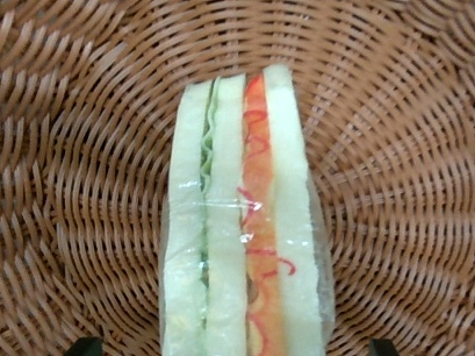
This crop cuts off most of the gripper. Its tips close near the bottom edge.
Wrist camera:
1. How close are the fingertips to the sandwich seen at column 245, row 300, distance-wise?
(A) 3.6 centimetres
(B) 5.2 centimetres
A
